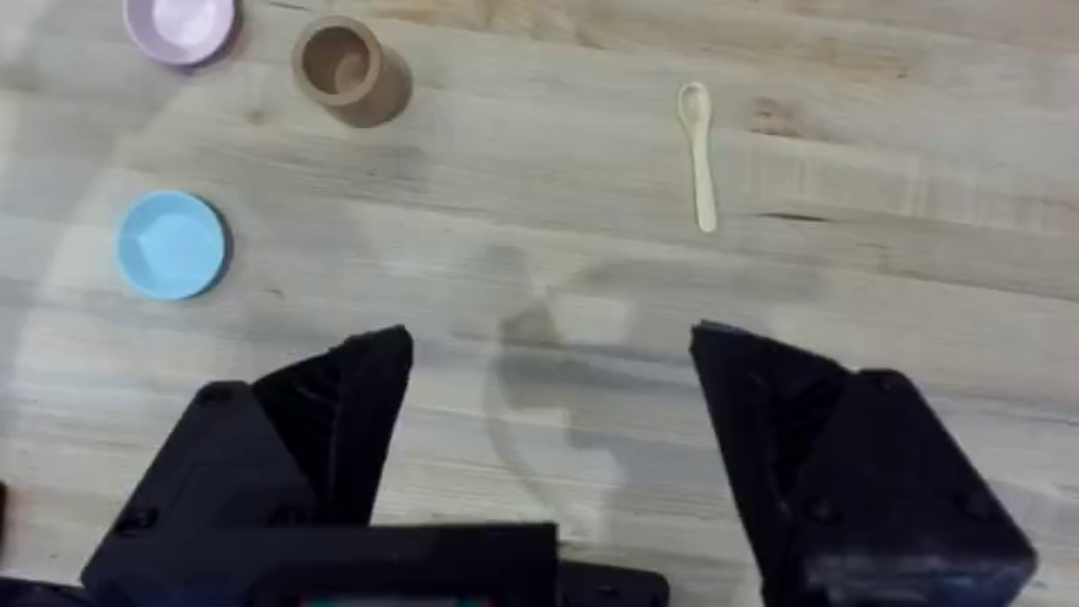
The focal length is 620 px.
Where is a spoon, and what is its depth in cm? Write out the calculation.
Position in the image: (698, 152)
Edge pixels: (693, 81), (700, 229)
Span in the image = √((700 − 693)² + (229 − 81)²) = 148 px
Physical span ≈ 11.0 cm
Distance = focal length × physical span ÷ span in the image = 620 × 11.0 ÷ 148 = 46.1 cm
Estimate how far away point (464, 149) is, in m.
0.457
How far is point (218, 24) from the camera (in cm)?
44.5
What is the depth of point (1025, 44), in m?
0.462
